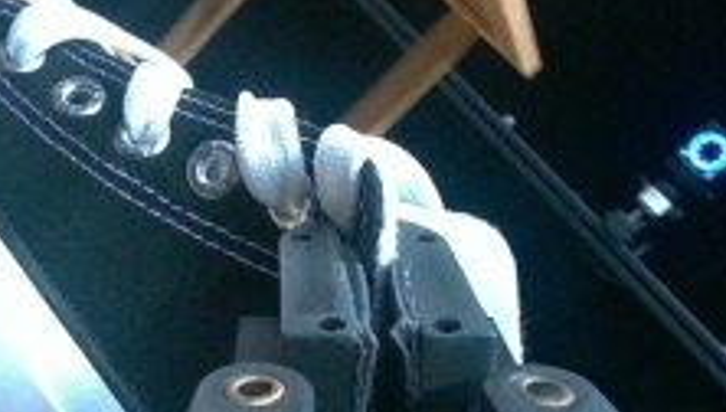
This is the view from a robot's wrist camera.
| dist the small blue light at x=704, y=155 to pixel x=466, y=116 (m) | 0.4 |
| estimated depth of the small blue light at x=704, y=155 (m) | 1.2 |
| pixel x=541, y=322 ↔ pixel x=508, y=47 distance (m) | 0.9 |
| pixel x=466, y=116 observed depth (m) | 1.3 |
